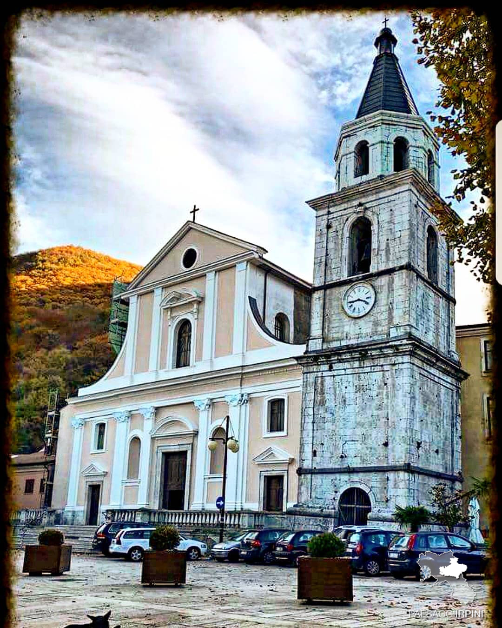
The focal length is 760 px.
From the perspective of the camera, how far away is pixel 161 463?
111 ft

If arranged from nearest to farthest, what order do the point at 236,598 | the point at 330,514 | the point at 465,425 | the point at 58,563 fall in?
1. the point at 236,598
2. the point at 58,563
3. the point at 330,514
4. the point at 465,425

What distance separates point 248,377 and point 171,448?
529 cm

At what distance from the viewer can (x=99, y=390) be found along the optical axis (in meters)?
38.2

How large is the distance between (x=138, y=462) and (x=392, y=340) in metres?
15.2

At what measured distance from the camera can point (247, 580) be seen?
1656 centimetres

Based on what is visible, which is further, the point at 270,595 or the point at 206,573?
the point at 206,573

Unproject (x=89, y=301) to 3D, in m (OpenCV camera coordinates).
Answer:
(-8.86, -0.67, 41.34)

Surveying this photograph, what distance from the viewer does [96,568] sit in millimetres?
19969

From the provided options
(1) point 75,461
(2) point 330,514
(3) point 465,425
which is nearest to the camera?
(2) point 330,514

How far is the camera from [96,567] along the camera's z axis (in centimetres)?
2017

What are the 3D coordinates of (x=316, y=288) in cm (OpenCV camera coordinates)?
(259, -102, 2980)

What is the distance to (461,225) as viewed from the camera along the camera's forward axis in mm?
12898

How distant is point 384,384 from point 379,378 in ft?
1.01

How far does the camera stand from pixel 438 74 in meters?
10.7

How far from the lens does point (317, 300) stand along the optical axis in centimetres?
2958

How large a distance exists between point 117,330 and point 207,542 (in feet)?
65.2

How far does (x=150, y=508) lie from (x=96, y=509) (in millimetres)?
4827

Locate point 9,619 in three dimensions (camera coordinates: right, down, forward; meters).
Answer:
(-1.25, 1.58, 3.92)

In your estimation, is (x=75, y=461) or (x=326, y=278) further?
(x=75, y=461)

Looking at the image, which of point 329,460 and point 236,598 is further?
point 329,460

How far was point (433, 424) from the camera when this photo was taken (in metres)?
27.3

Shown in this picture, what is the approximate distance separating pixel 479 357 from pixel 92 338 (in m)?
24.7
